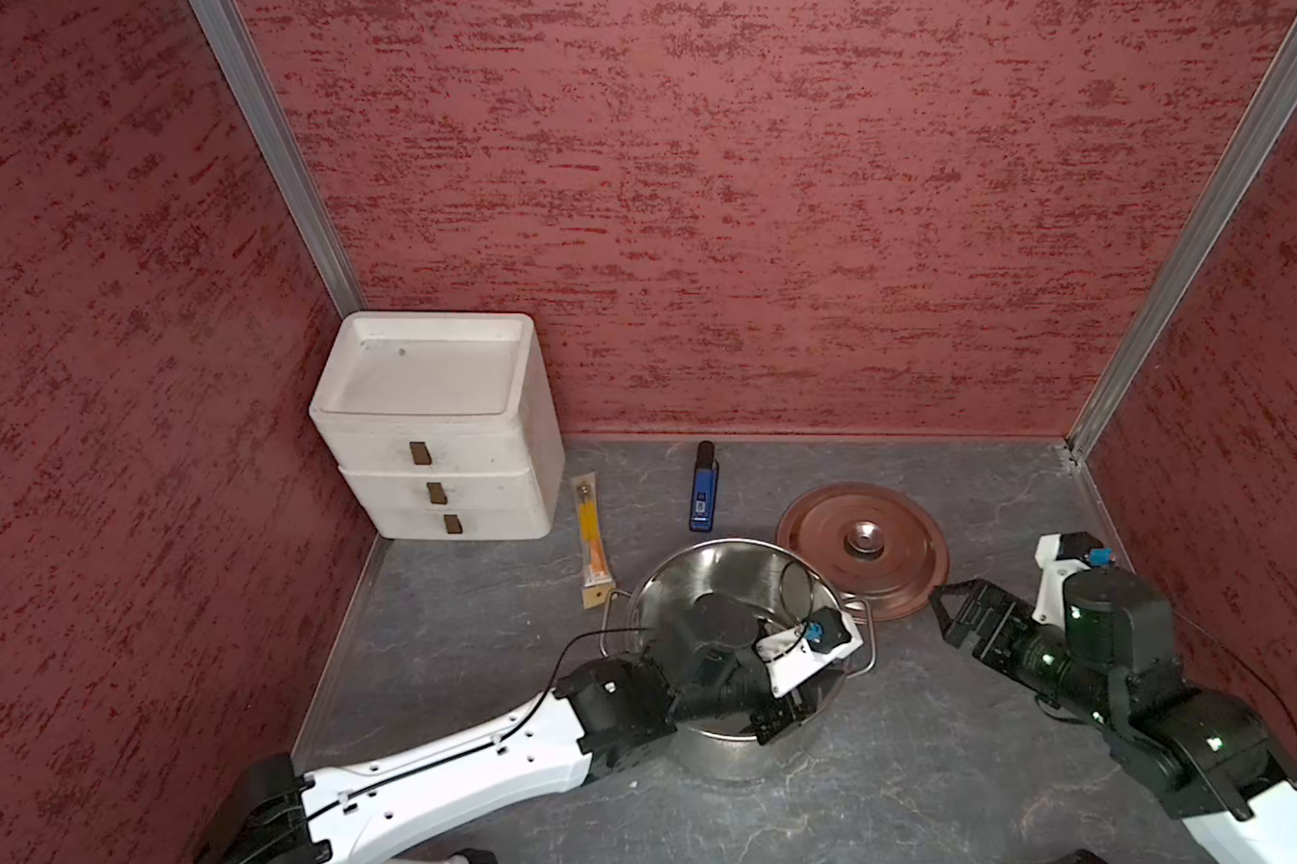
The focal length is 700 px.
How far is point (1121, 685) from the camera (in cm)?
49.7
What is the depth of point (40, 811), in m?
0.58
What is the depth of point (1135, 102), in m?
0.84
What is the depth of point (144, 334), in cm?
68.2
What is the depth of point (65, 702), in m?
0.60
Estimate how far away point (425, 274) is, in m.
1.02
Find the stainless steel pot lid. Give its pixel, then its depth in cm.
(881, 544), 106.8 cm
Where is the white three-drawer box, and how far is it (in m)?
(438, 424), 0.914 m
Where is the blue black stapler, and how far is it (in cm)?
(707, 468), 113.3 cm
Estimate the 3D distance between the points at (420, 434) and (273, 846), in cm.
60.7
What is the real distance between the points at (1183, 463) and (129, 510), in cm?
128.4
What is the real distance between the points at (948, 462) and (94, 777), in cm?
116.9
